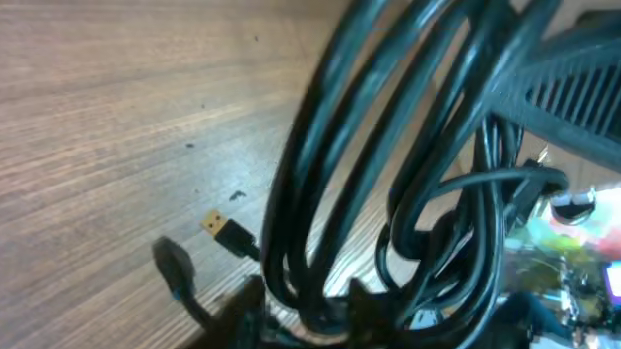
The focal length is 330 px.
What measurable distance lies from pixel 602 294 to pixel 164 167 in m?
2.41

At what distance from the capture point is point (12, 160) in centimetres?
19.2

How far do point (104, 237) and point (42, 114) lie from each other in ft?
0.29

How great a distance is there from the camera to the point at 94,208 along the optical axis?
218 mm

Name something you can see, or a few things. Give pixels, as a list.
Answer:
- dark plug (173, 266)
- gold USB plug (223, 228)

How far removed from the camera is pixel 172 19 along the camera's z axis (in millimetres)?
289

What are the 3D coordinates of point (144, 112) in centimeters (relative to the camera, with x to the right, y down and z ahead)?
(-13.2, -4.9, 25.6)

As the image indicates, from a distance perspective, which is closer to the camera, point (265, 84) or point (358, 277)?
point (265, 84)

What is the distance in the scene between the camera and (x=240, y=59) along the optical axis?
34.0 centimetres

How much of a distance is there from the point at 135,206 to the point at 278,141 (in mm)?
166

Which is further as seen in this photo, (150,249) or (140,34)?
(140,34)

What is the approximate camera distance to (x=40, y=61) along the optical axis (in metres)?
0.21

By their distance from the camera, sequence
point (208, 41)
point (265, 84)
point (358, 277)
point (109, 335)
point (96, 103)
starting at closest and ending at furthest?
1. point (109, 335)
2. point (96, 103)
3. point (208, 41)
4. point (265, 84)
5. point (358, 277)

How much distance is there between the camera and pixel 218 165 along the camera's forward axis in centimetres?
29.8

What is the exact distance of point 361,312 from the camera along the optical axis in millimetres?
71

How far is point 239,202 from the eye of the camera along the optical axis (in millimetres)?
307

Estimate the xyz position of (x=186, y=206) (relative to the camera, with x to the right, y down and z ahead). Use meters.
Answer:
(-0.103, 0.027, 0.268)

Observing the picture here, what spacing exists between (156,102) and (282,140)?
0.460 feet
